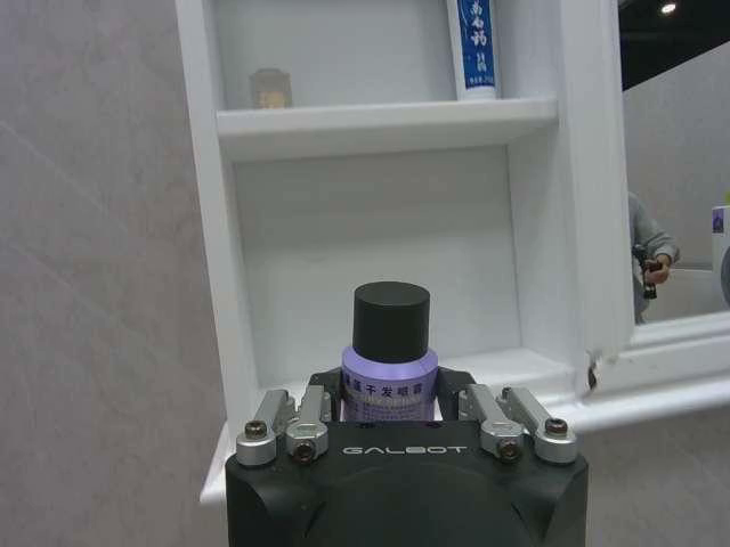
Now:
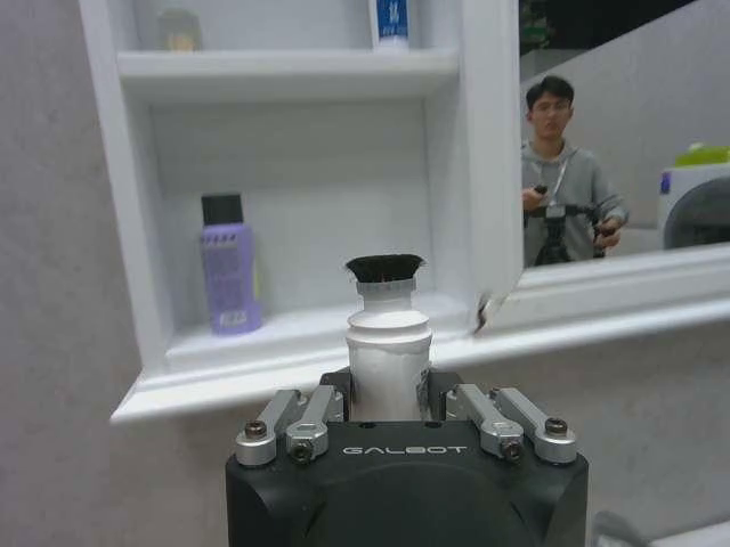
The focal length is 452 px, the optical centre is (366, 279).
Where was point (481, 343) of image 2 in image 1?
[591, 408]
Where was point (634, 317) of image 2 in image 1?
out of view
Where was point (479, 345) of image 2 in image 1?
[589, 411]
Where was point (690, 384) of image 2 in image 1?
out of view
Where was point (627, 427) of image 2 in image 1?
out of view
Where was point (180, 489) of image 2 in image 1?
out of view
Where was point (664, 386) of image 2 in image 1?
out of view
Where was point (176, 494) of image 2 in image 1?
out of view
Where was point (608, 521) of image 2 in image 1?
out of view
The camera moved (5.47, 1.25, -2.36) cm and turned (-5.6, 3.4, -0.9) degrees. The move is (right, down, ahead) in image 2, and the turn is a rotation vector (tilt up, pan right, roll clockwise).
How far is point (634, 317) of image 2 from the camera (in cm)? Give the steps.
Match in image 1: out of view, so can't triangulate
Depth by eye ≈ 43.1 cm
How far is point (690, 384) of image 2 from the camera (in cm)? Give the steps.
Match in image 1: out of view, so can't triangulate
Depth by eye ≈ 59.6 cm
